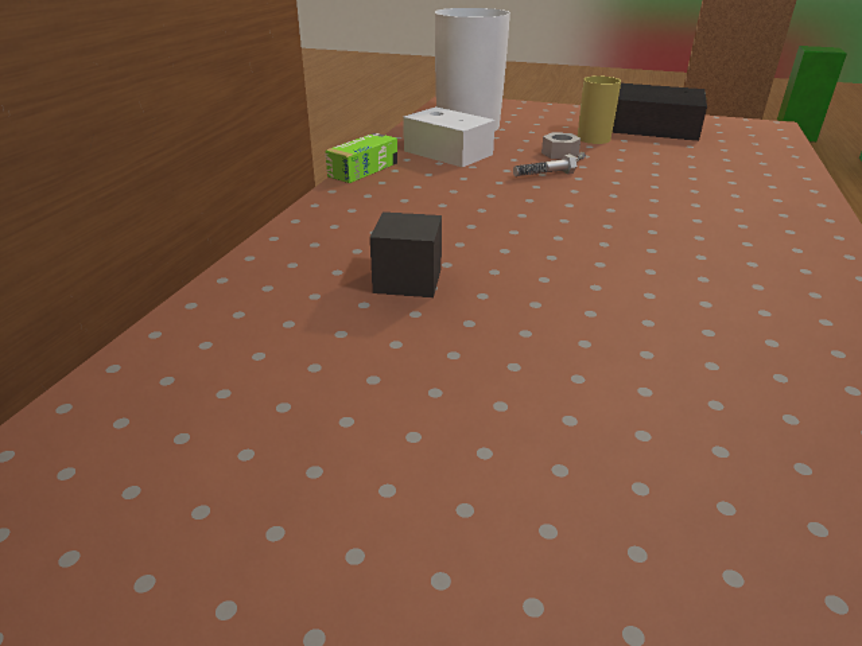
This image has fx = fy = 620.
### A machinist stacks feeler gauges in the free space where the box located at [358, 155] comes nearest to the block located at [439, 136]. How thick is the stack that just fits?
1.5 inches

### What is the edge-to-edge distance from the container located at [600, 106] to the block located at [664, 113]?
0.6 inches

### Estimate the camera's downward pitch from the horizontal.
33°

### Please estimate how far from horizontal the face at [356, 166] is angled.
90°

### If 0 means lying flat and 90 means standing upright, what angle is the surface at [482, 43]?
89°

